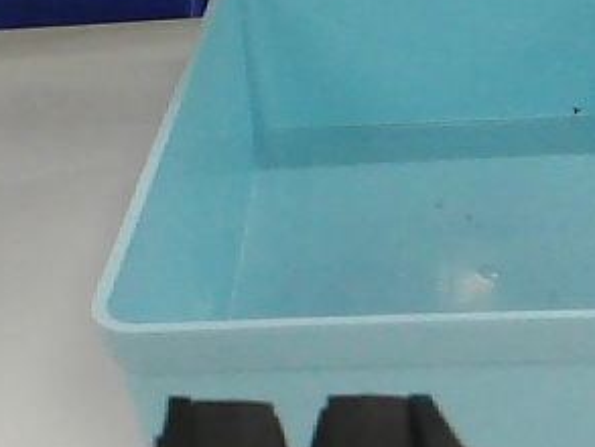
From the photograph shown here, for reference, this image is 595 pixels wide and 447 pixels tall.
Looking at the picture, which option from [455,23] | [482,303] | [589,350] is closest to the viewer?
[589,350]

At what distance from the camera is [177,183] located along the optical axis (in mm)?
350

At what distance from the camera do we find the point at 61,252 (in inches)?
17.95

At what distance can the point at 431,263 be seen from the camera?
17.16 inches

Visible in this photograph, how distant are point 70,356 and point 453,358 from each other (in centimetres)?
18.7

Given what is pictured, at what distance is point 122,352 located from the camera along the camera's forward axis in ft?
0.854

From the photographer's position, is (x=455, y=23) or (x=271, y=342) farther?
(x=455, y=23)

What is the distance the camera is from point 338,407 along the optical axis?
10.8cm

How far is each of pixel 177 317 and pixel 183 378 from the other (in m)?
0.078

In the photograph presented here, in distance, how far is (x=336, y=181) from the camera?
50.2cm

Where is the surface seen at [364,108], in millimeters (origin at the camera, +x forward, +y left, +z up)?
(545, -37, 63)

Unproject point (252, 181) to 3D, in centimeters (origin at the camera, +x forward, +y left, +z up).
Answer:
(50.7, 2.2, 2.1)

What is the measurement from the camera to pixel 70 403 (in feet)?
1.202

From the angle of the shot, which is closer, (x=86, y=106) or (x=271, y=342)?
(x=271, y=342)

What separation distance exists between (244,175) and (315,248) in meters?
0.061

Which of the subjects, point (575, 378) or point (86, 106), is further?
point (86, 106)

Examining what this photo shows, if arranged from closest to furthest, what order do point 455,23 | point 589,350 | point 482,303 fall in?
1. point 589,350
2. point 482,303
3. point 455,23

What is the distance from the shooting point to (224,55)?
457 mm

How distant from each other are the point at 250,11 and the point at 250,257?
142 mm

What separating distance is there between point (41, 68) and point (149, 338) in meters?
0.433

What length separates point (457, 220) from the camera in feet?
1.519

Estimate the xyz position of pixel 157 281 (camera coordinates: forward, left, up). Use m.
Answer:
(0.313, 0.043, -0.018)
